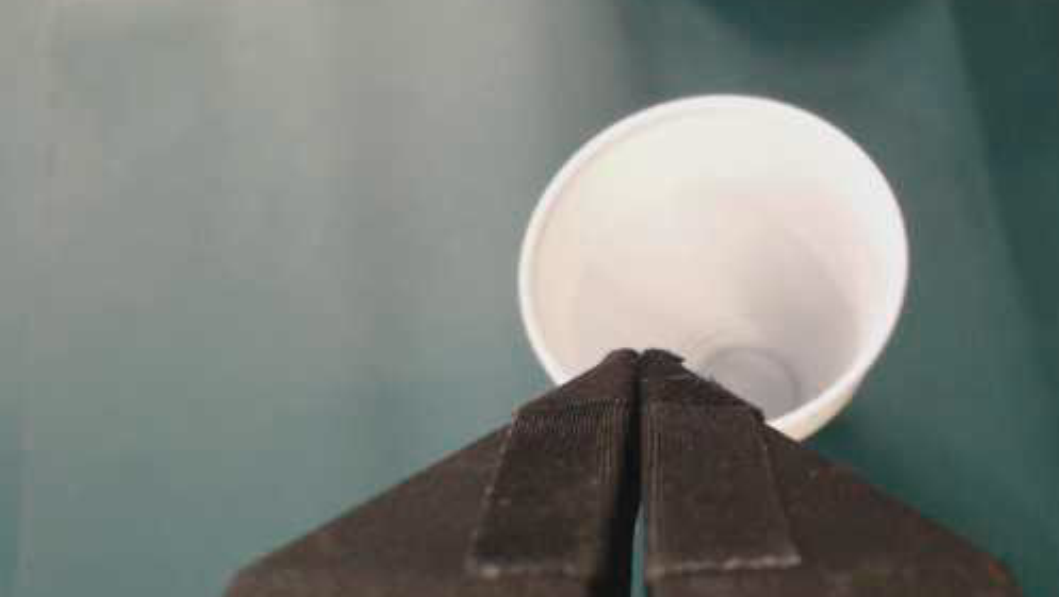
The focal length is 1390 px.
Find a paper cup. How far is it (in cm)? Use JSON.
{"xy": [717, 252], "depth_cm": 33.2}
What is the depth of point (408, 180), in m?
0.387
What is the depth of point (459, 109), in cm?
39.3
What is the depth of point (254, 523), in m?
0.352
